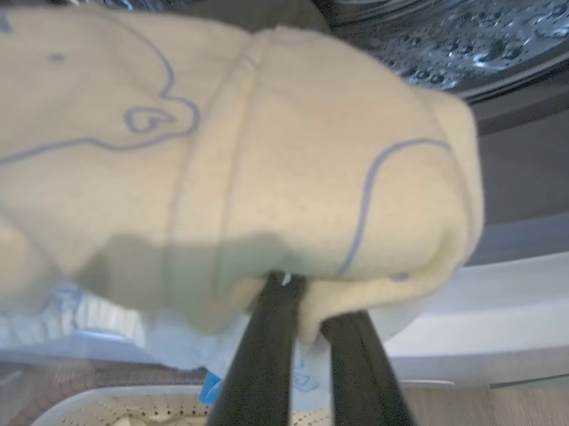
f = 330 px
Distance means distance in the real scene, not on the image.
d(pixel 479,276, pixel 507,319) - 3 cm.
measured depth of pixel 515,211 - 10 cm.
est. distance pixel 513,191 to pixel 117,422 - 36 cm.
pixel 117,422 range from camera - 31 cm.
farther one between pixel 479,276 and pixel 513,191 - Pixel 479,276.
